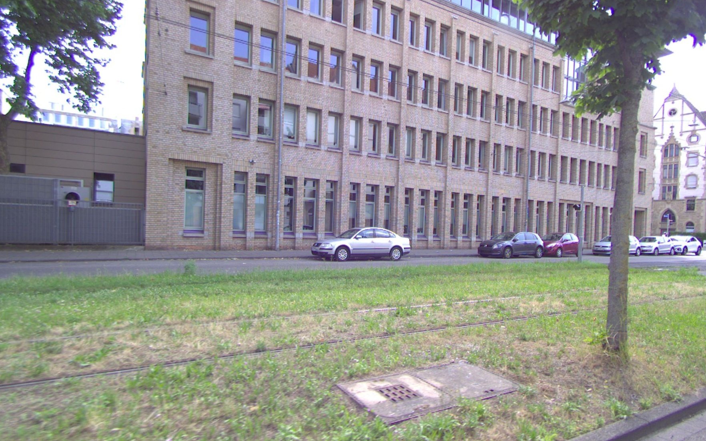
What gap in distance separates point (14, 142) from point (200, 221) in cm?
826

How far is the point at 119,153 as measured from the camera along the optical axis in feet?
62.5

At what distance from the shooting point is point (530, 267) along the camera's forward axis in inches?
555

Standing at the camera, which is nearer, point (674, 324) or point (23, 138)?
point (674, 324)

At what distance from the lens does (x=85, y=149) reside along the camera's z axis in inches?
724

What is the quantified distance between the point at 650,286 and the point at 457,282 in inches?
207

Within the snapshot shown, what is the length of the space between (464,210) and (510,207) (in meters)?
4.11

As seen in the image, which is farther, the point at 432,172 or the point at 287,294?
the point at 432,172

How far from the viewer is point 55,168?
1784 cm

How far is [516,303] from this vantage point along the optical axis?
7.40 meters

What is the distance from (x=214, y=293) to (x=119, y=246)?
37.9 feet

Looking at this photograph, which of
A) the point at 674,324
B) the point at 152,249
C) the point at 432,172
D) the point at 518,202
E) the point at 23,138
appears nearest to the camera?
the point at 674,324

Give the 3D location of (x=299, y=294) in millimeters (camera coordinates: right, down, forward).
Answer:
(-996, 1351, 7401)

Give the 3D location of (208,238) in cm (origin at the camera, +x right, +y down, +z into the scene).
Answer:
(-669, 79, 1827)

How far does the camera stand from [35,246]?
14990 millimetres

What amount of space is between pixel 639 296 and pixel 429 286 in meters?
4.82

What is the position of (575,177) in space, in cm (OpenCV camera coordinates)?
(1840, -343, 3250)

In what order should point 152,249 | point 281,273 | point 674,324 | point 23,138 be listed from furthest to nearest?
point 23,138 > point 152,249 > point 281,273 > point 674,324

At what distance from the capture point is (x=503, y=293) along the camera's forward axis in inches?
343

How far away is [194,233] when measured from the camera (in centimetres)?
1797

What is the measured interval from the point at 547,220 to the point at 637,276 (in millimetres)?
19526

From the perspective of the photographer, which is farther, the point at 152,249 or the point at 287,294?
the point at 152,249

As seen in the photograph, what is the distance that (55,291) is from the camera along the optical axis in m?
7.16
